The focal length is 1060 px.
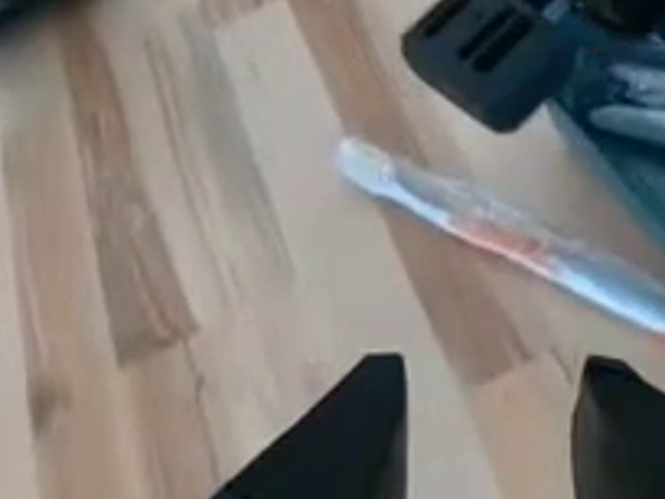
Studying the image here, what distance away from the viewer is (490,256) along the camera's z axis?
427mm

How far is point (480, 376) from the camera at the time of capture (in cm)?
39.7

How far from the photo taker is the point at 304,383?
1.397 ft

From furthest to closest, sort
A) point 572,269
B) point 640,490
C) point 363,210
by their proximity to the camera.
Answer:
point 363,210 > point 572,269 > point 640,490

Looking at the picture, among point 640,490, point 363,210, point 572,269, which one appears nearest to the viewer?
point 640,490

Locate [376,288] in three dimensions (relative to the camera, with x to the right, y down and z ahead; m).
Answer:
(0.019, 0.016, 0.438)

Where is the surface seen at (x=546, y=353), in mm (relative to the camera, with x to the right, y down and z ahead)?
(80, 39, 392)

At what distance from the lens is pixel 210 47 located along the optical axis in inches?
22.39

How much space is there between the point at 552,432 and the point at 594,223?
0.294ft

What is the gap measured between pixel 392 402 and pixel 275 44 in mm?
474

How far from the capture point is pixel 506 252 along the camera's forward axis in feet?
1.375

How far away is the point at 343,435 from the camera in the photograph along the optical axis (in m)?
0.085

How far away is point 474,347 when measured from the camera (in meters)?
0.405

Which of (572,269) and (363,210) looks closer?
(572,269)

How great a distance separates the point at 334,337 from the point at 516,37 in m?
0.166

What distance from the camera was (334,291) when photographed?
445mm

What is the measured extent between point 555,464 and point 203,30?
323 mm

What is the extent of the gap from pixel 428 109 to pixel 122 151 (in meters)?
0.164

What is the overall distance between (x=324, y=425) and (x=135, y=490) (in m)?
0.357

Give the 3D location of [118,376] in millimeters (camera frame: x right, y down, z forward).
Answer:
(-91, 54, 463)

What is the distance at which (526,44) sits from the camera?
12.01 inches

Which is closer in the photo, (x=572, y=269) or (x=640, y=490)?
(x=640, y=490)
